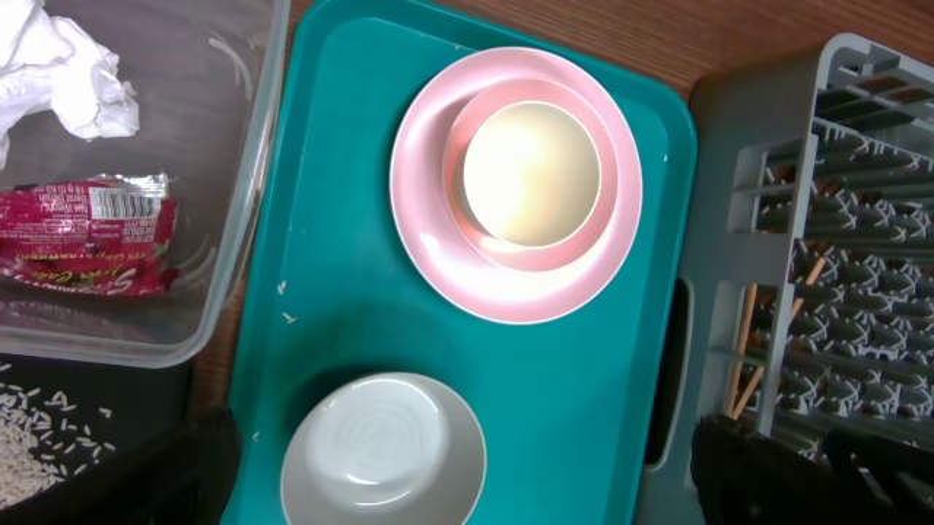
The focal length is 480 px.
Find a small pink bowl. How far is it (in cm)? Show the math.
Location: (523, 89)
Endpoints: (530, 79), (530, 270)
Size in pixels = 270 − 79 = 191 px
Actual size ≈ 12.2 cm
Distance from the camera = focal length × actual size ÷ size in pixels = 480 × 12.2 ÷ 191 = 30.7 cm
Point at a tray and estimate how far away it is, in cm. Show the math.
Location: (552, 379)
Endpoints: (256, 250), (664, 322)
Size in pixels = √((664 − 256)² + (322 − 250)²) = 414 px
Actual size ≈ 30.1 cm
Distance from the camera = focal length × actual size ÷ size in pixels = 480 × 30.1 ÷ 414 = 34.9 cm
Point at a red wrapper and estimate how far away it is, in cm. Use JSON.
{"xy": [85, 228], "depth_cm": 25.1}
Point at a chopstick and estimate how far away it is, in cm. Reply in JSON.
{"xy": [819, 264], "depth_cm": 42.1}
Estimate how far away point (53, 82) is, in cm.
23.1
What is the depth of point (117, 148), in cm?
26.0
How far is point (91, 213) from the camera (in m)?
0.25
